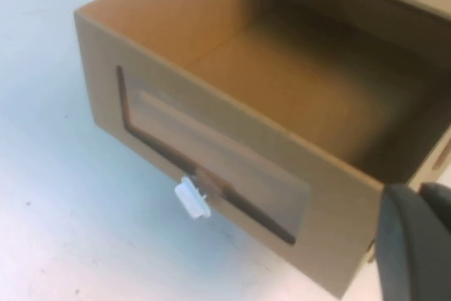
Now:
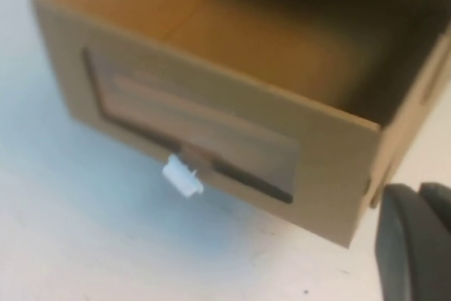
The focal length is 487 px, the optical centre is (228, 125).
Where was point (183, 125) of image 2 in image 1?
[201, 151]
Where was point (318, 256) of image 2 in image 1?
[309, 299]
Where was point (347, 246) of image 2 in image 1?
[339, 297]
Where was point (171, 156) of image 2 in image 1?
[185, 177]
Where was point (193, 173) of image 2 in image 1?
[203, 197]
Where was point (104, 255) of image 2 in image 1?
[102, 261]
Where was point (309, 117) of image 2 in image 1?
[326, 168]
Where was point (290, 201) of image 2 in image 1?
[292, 243]
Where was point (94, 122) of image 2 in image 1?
[117, 132]
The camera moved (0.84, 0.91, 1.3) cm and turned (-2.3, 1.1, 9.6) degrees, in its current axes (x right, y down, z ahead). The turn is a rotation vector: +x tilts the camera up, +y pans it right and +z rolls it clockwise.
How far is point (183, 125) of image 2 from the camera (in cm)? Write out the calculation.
Match in image 1: (201, 151)
Lens distortion: small
Without the rotation = (201, 151) rotated by (2.3, -1.1, -9.6) degrees = (195, 136)
Disparity in x = 195 − 183 = 12 px
Pixels from centre = 195 − 228 = -33 px
Depth = (focal length × move right − pixels from centre × move ahead) / disparity = (487 × 0.84 − (-33) × 1.3) / 12 = (409.08 − (-42.9)) / 12 = 451.98 / 12 = 37.7 cm
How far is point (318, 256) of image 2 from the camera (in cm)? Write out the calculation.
Match in image 1: (309, 299)
Lens distortion: small
Without the rotation = (309, 299) rotated by (2.3, -1.1, -9.6) degrees = (324, 262)
Disparity in x = 324 − 318 = 6 px, too small to triangulate
Estimated depth ≈ 48.5 cm
